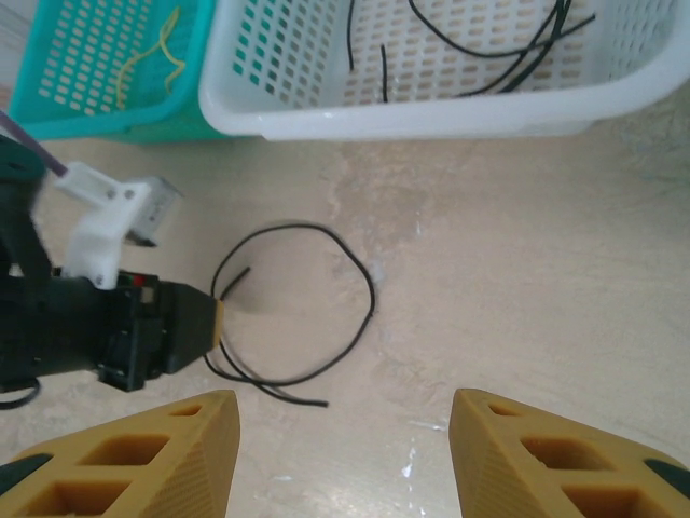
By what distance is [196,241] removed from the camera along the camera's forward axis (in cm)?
40.0

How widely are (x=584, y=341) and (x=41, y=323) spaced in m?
0.292

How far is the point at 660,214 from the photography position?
23.5cm

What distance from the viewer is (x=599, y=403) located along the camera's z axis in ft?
0.761

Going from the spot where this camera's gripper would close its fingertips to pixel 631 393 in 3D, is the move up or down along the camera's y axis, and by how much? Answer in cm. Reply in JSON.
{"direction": "down", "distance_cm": 4.0}

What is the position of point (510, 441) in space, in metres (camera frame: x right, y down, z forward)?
(0.027, 0.030, 0.069)

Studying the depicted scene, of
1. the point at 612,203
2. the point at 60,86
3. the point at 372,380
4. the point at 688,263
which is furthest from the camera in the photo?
the point at 60,86

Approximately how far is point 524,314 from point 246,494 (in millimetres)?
246

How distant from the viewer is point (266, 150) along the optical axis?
38.0 centimetres

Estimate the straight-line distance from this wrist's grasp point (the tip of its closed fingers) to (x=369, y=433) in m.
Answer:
0.214

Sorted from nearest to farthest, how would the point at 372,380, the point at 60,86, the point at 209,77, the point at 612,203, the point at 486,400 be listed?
the point at 486,400, the point at 612,203, the point at 209,77, the point at 372,380, the point at 60,86

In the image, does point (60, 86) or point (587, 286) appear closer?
point (587, 286)

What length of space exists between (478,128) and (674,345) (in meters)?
0.158

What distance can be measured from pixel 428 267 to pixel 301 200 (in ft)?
0.404

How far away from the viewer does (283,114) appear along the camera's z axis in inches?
9.34

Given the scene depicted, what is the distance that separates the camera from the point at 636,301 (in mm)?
233

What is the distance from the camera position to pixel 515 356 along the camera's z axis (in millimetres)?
256

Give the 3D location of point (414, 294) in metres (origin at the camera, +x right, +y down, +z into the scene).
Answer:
(0.050, 0.026, 0.292)

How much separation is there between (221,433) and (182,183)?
383 mm

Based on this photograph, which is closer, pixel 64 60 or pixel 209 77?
pixel 209 77

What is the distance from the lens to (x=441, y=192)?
297 millimetres

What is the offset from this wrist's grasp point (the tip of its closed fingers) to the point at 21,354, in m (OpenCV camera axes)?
(-0.158, 0.014, 0.112)

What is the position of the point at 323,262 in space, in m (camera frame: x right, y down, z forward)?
(-0.014, 0.005, 0.331)

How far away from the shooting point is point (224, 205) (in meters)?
0.392

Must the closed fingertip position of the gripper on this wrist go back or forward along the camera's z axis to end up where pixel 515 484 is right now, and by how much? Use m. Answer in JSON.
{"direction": "back", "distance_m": 0.032}

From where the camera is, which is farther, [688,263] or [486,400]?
[688,263]

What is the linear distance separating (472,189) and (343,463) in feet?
0.683
